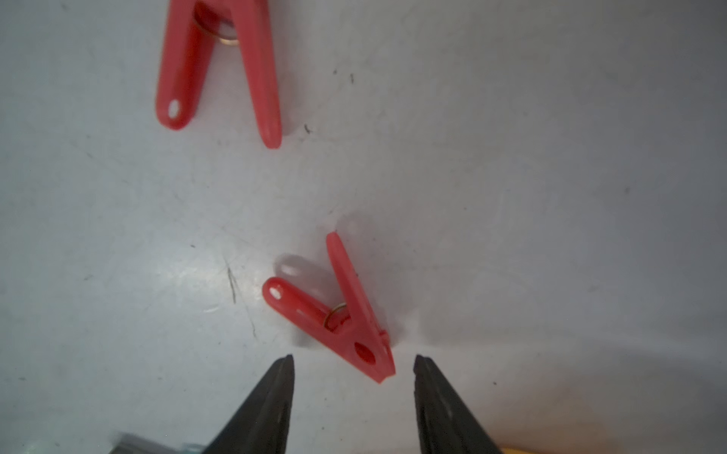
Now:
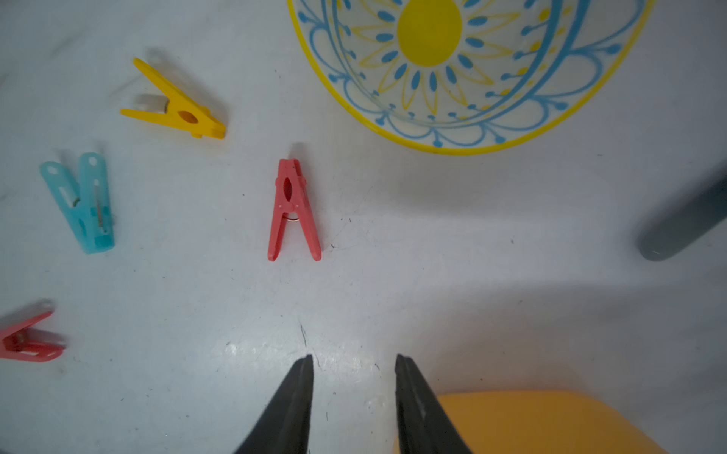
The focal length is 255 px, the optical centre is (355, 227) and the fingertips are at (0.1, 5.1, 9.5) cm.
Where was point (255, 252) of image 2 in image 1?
[139, 107]
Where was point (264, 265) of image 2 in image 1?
[158, 137]
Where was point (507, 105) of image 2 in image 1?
out of view
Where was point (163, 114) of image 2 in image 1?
out of view
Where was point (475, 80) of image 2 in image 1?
out of view
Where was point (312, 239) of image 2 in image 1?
[266, 98]
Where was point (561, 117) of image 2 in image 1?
out of view
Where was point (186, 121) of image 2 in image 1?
out of view
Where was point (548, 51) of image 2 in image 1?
out of view
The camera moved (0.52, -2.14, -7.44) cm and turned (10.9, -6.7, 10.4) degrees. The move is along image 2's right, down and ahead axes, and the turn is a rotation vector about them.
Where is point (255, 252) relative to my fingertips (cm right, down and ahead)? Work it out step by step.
In image 1: (139, 107)
Lens distortion: small
Without the rotation = (139, 107) rotated by (-10.9, 6.7, -10.4) degrees = (184, 201)
Disparity in x = 184 - 255 = -71 px
Pixels from centre = 184 - 355 = -171 px
Depth = (focal length · move right - pixels from centre · move ahead) / disparity = (255 · 0.52 - (-171) · (-7.44)) / (-71) = (132.6 - 1272.24) / (-71) = -1139.64 / (-71) = 16.1 cm
Right of the camera = (x - centre x) · depth / focal length = (255 - 355) · 16.1 / 255 = -6.3 cm
Down from the camera = (y - centre y) · depth / focal length = (252 - 227) · 16.1 / 255 = 1.6 cm
From the fingertips = (right, down, depth) - fingertips = (-6.3, 1.6, 16.1) - (0.1, 5.1, 9.5) = (-6.4, -3.5, 6.6) cm
Would the fingertips close on that exact spot? no
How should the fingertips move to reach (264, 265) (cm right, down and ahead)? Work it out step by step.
In image 1: (158, 137)
Lens distortion: small
Without the rotation = (158, 137) rotated by (-10.9, 6.7, -10.4) degrees = (200, 223)
Disparity in x = 200 - 264 = -64 px
Pixels from centre = 200 - 355 = -155 px
Depth = (focal length · move right - pixels from centre · move ahead) / disparity = (255 · 0.52 - (-155) · (-7.44)) / (-64) = (132.6 - 1153.2) / (-64) = -1020.6 / (-64) = 15.9 cm
Right of the camera ≈ -5.7 cm
Down from the camera ≈ 2.2 cm
From the fingertips = (right, down, depth) - fingertips = (-5.7, 2.2, 15.9) - (0.1, 5.1, 9.5) = (-5.8, -2.9, 6.4) cm
Would the fingertips close on that exact spot? no
